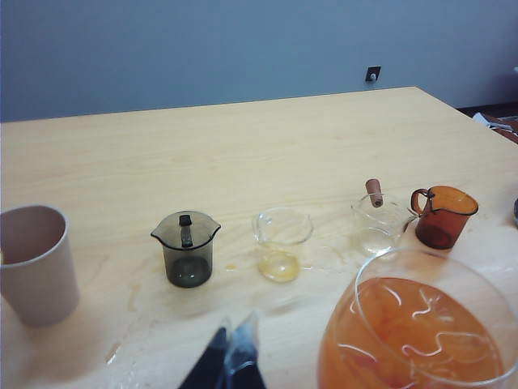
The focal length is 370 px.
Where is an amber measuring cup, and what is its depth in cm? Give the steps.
Location: (445, 215)
Endpoints: (419, 239), (454, 188)
Apparent size = √((454 − 419)² + (239 − 188)²) = 62 px
Actual size ≈ 7.8 cm
Depth = focal length × actual size ÷ apparent size = 370 × 7.8 ÷ 62 = 46.5 cm
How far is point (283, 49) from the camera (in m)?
1.947
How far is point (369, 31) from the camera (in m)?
2.106
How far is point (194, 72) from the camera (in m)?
1.815
